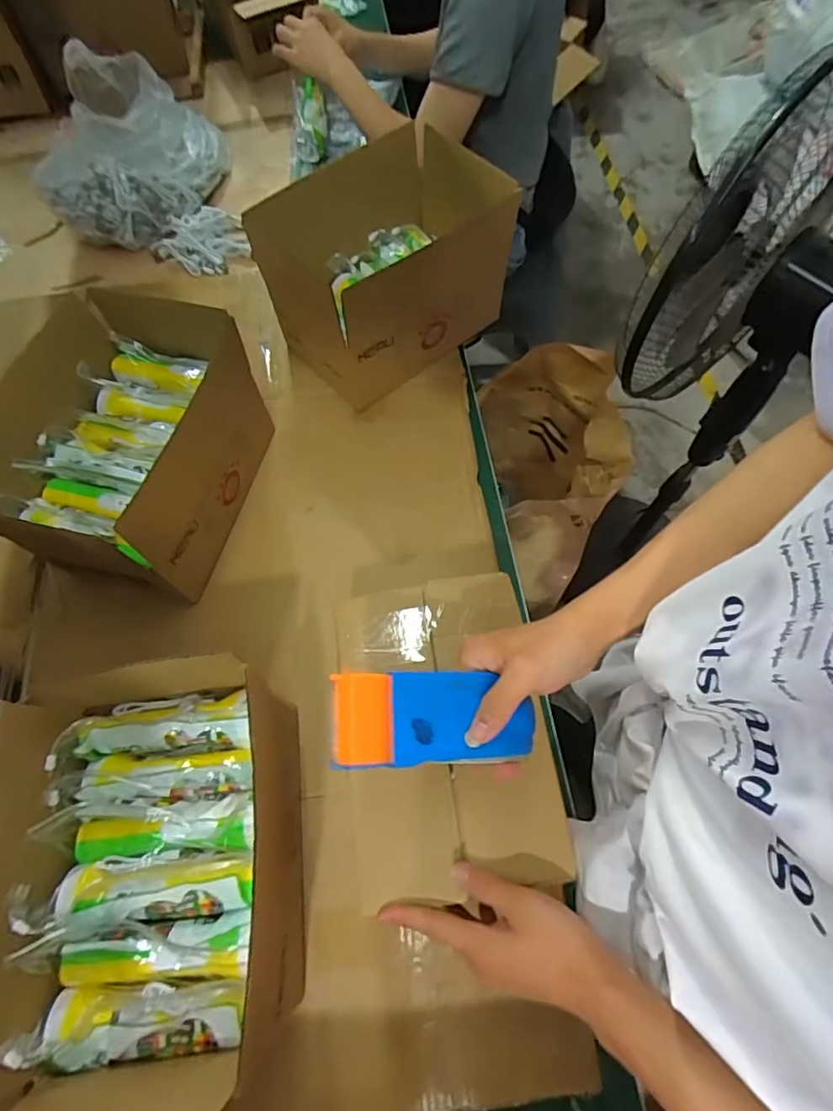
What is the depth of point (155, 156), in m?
0.83
